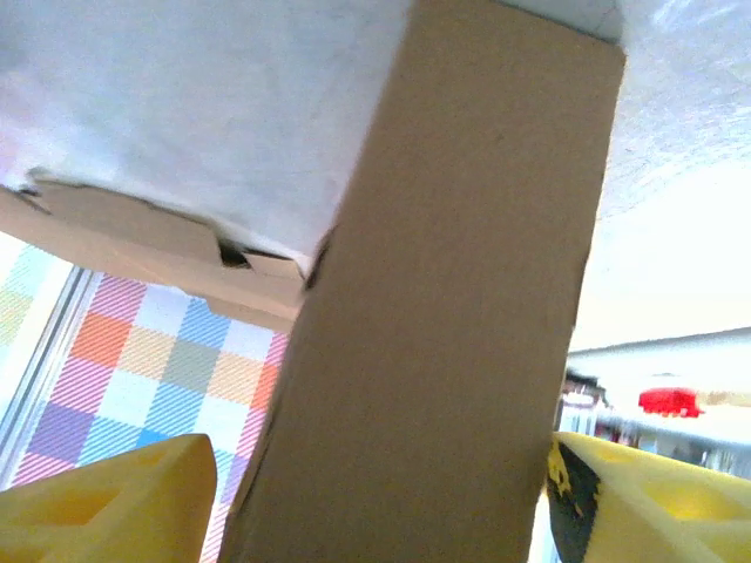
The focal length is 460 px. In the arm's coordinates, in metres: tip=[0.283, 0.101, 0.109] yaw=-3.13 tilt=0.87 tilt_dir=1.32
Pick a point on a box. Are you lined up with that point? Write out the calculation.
Box: at (403, 446)
Spot straight below the gripper: (489, 51)
Error right in the picture ≈ 0.004 m
Error up in the picture ≈ 0.010 m, ignoring height (the point only appears below the landing spot because of the viewpoint)
Picture right, in the arm's axes = (cos(yaw), sin(yaw)) = (cos(-3.13), sin(-3.13)) = (-1.000, -0.012)
Picture up, in the arm's axes = (-sin(yaw), cos(yaw)) = (0.012, -1.000)
Move = error right × picture right + error up × picture up = 0.004 × (-1.000, -0.012) + 0.010 × (0.012, -1.000) = (-0.004, -0.010) m
Target = tip + move = (0.283, 0.101) + (-0.004, -0.010) = (0.279, 0.091) m
Length of the move = √((-0.004)² + (-0.010)²) = 0.011 m
Lined up (within 0.02 m)? 0.011 < 0.02, so yes
